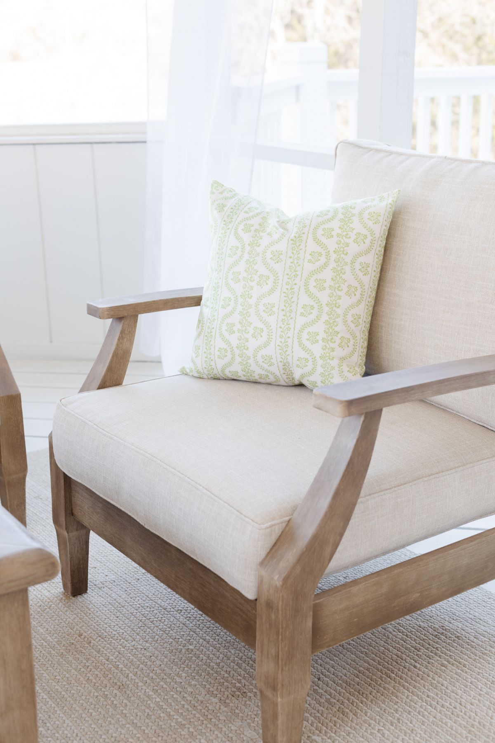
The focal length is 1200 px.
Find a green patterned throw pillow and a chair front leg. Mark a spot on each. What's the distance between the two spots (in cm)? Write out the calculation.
Green patterned throw pillow: pixel (288, 290), depth ≈ 268.0 cm
Chair front leg: pixel (68, 532), depth ≈ 281.3 cm
Gap across the image ≈ 75.6 cm
Depth gap = 281.3 − 268.0 = 13.3 cm
Straight-line distance = √(gap across the image² + depth gap²) = √(75.6² + 13.3²) = 76.8 cm
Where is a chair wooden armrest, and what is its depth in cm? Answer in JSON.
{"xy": [127, 330], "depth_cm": 283.1}
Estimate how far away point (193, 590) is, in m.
2.500
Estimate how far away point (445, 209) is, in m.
2.663
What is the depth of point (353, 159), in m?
2.873
